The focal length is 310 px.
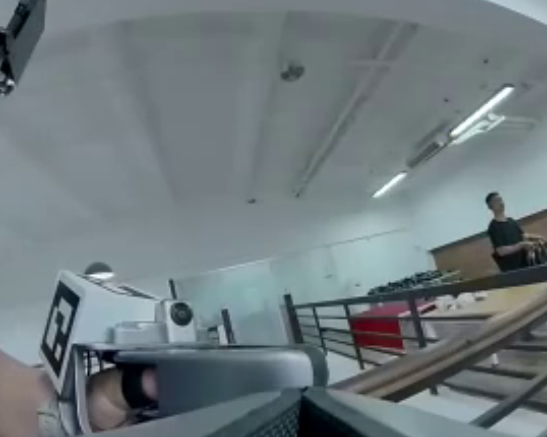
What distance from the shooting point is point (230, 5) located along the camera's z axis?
92.2 centimetres

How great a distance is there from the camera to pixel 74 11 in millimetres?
789

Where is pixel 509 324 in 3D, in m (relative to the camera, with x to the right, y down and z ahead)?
(0.577, 0.256, 0.602)

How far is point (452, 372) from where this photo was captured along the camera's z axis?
0.543m

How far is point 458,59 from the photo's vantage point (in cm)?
312.5

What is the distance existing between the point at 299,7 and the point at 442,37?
2771 mm

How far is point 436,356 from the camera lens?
0.558 meters

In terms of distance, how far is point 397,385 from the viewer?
516 mm

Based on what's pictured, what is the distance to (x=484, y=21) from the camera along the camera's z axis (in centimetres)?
106.9

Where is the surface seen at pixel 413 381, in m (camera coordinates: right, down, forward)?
(0.274, 0.322, 0.521)

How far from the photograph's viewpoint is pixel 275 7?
3.158 ft

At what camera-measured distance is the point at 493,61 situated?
312.1 cm

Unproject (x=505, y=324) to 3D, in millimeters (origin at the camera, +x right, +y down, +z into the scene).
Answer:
(567, 256, 607)
